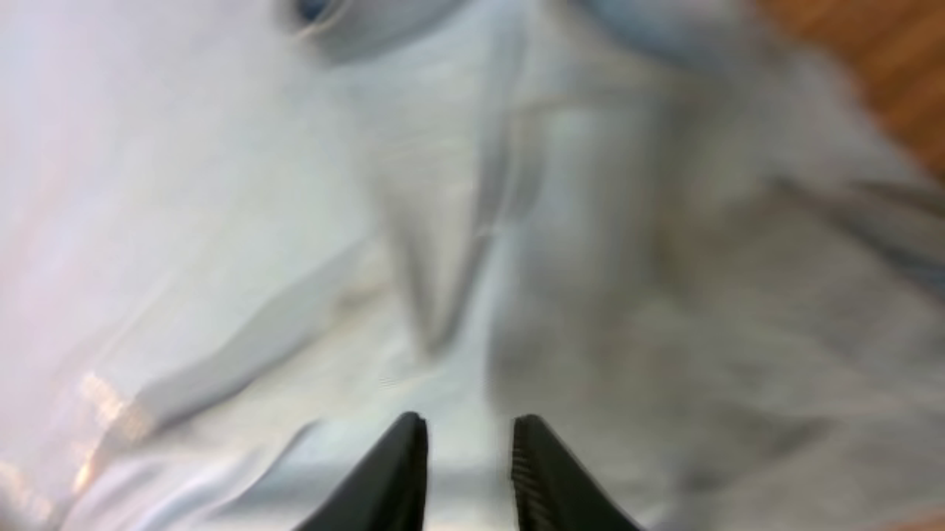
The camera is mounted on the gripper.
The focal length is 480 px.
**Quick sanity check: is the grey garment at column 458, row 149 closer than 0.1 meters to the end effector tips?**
yes

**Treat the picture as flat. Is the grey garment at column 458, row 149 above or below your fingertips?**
above

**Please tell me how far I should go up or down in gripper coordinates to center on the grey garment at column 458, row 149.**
0.047 meters up

